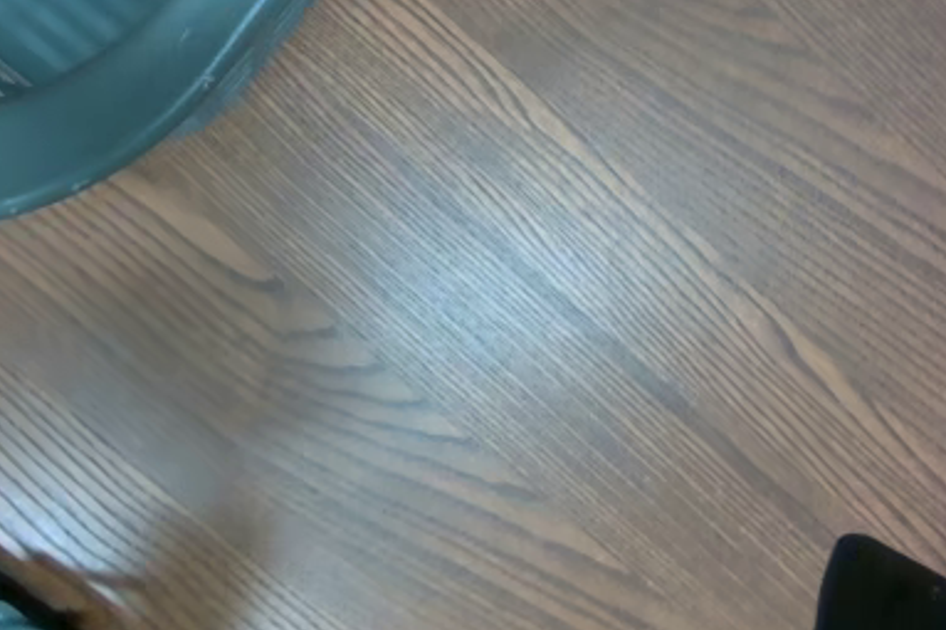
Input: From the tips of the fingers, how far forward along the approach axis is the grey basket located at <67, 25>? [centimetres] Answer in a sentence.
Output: Projected onto the approach axis, the distance from the fingertips to the grey basket located at <67, 25> comes to 34.0 cm.
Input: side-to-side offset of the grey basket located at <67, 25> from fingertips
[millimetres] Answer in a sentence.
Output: Lining my fingers up with the grey basket located at <67, 25> takes a sideways move of 157 mm left.
